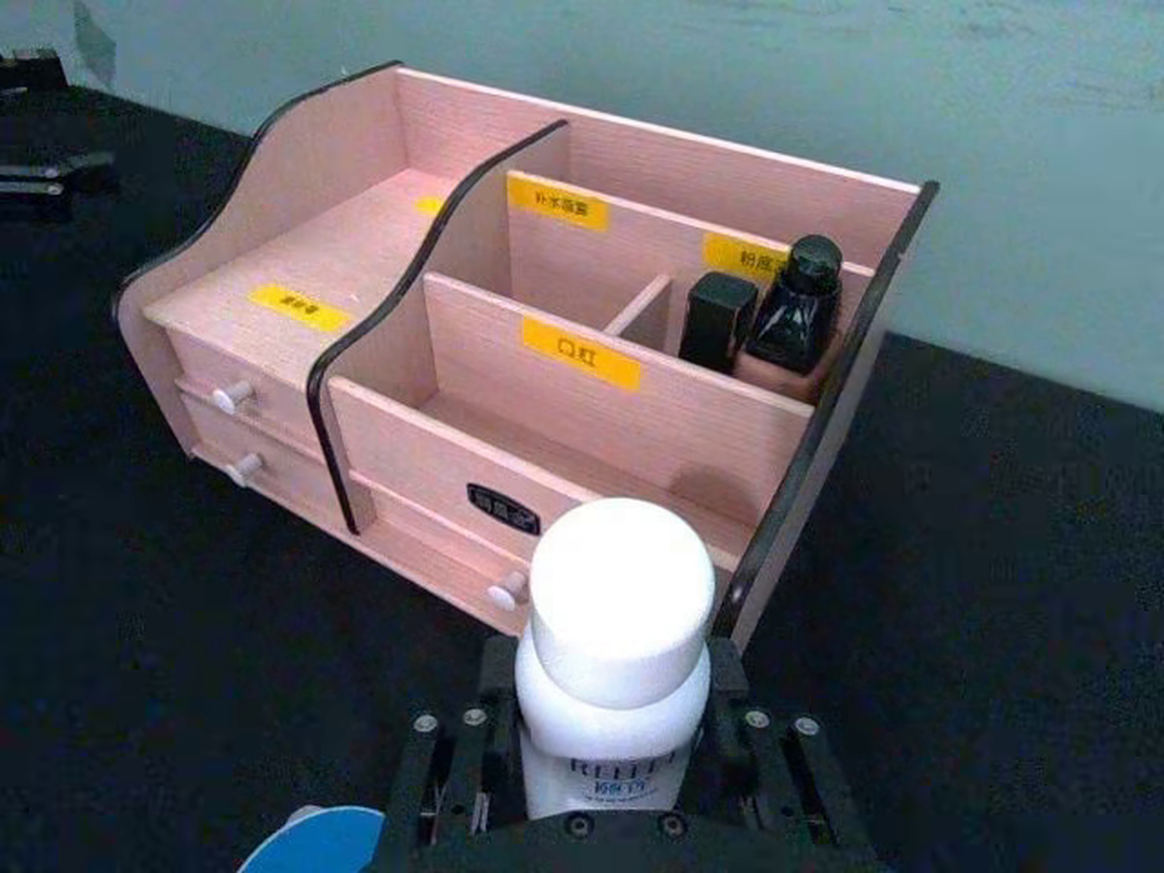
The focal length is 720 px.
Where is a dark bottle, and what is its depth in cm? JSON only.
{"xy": [793, 326], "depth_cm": 23.4}
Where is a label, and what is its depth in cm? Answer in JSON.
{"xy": [588, 355], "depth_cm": 25.9}
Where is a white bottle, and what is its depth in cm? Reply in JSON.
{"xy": [612, 653], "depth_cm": 11.8}
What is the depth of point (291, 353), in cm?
28.1
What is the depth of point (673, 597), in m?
0.12
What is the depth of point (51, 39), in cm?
72.3
